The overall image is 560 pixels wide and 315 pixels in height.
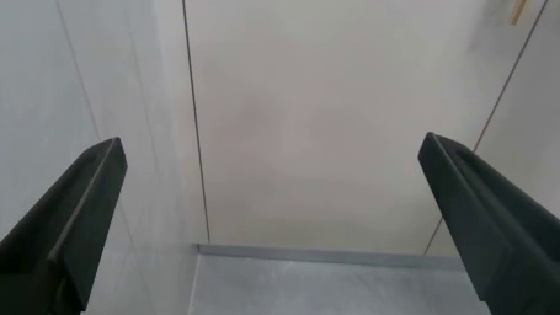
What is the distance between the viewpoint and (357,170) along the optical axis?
614 mm

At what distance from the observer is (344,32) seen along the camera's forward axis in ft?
1.52

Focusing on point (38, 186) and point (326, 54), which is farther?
point (326, 54)

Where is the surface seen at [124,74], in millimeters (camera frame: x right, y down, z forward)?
(-145, -77, 364)

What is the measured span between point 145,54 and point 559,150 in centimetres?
57.0

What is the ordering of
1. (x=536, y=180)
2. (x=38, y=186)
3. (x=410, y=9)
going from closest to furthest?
(x=38, y=186), (x=410, y=9), (x=536, y=180)

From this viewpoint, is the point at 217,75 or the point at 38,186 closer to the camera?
the point at 38,186

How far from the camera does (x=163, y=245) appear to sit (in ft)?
1.72

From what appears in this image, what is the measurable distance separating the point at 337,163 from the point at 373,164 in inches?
2.06

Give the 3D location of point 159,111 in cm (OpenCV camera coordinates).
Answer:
(-14.8, -5.6, 48.2)

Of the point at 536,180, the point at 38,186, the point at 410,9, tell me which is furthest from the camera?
the point at 536,180

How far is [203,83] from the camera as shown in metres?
0.50

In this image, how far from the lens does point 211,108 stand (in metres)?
0.53

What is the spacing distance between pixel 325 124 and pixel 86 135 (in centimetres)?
33.5

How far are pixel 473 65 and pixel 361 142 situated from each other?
6.46 inches

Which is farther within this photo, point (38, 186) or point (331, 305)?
point (331, 305)

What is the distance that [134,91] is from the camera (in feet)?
1.29

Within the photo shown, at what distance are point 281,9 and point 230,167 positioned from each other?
0.831ft

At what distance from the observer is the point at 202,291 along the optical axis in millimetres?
713

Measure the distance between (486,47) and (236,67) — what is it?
0.29m

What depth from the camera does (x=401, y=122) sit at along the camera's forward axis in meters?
0.55

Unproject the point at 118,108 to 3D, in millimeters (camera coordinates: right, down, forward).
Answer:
(-146, -44, 353)

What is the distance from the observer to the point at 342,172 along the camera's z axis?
61.9 centimetres
